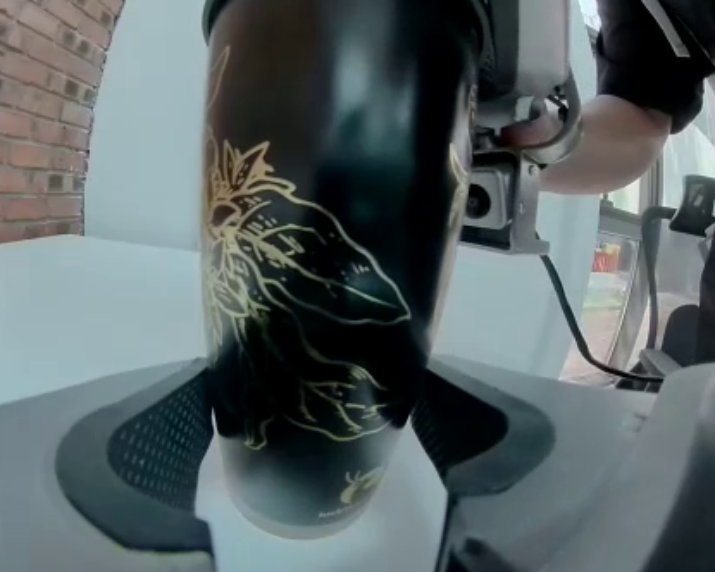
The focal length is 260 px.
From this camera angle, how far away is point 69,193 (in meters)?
0.383

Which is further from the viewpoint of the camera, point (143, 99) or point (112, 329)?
point (143, 99)

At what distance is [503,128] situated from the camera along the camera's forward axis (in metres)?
0.100

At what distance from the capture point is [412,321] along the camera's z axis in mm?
75

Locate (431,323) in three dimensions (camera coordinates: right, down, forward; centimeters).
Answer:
(2.3, 1.2, 8.3)

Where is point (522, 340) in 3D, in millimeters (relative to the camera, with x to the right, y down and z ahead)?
(415, 147, 628)

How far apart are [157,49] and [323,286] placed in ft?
2.589

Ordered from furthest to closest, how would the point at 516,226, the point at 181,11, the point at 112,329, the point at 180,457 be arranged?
1. the point at 181,11
2. the point at 112,329
3. the point at 516,226
4. the point at 180,457

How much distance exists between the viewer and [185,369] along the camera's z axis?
8.8 centimetres

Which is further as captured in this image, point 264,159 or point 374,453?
point 374,453

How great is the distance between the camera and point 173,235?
496 millimetres

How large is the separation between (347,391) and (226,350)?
0.038m

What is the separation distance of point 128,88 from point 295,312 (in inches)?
31.01

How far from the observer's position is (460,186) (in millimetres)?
68

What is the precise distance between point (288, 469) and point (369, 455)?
0.030 meters

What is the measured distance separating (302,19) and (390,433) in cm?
13.2

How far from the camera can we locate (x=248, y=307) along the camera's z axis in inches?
2.59

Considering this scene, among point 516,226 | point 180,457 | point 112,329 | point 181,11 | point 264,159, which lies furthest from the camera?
point 181,11

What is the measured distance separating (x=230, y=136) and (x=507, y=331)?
703 millimetres

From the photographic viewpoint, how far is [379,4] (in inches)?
1.54

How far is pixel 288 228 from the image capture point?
0.188 feet

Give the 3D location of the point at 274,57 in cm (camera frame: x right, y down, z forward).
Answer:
(-1.8, -5.2, 4.3)

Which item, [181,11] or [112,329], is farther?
[181,11]
